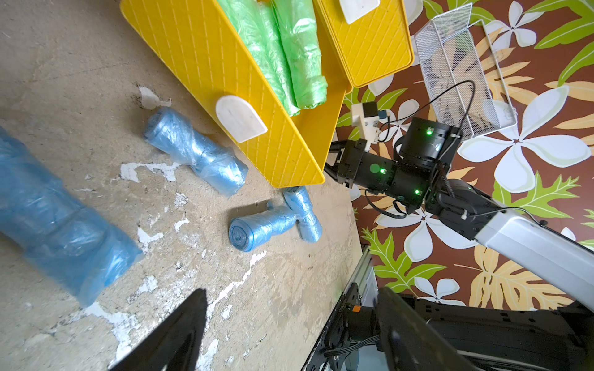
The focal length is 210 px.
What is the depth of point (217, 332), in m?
0.22
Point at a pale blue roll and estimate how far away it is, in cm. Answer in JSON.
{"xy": [298, 200], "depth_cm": 34.6}
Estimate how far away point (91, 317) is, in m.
0.14
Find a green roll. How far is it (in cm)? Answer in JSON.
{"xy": [295, 17], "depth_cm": 19.7}
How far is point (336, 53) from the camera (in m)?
0.26
